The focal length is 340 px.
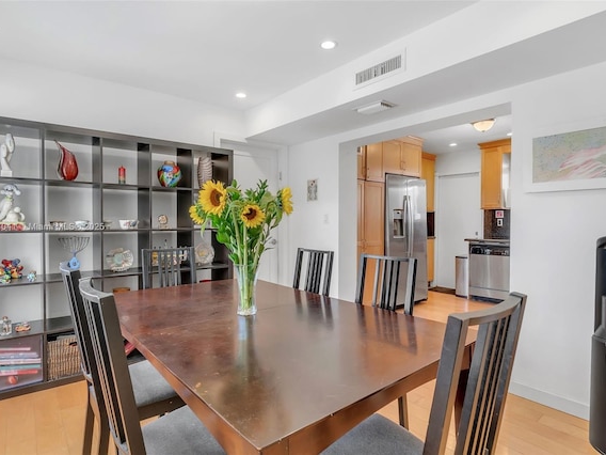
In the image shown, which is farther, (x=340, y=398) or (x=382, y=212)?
(x=382, y=212)

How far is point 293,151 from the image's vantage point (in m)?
4.53

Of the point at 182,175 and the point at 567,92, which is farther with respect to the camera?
the point at 182,175

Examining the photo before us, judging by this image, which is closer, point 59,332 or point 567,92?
point 567,92

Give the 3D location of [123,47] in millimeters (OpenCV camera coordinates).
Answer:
(-1372, -1374, 2648)

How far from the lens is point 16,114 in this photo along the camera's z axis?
2.85 metres

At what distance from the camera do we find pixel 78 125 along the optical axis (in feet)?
10.3

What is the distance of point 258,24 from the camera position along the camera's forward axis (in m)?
2.33

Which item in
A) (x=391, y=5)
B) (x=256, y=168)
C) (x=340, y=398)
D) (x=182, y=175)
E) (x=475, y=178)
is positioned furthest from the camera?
(x=475, y=178)

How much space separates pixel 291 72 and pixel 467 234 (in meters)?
4.51

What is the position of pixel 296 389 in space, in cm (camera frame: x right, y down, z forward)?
(-2, 42, 90)

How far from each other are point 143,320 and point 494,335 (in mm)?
1408

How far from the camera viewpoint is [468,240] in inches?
211

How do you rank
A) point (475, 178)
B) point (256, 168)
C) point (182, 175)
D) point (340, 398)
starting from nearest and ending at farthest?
point (340, 398)
point (182, 175)
point (256, 168)
point (475, 178)

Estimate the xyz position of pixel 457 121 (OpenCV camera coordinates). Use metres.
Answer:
(1.34, -0.92, 2.95)

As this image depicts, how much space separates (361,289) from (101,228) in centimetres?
228

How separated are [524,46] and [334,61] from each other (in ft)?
4.56

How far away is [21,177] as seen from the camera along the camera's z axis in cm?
267

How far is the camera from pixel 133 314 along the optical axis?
5.49 ft

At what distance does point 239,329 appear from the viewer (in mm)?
1416

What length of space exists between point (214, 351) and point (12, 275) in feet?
7.91

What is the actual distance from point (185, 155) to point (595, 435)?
3779mm

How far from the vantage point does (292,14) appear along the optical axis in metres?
2.21
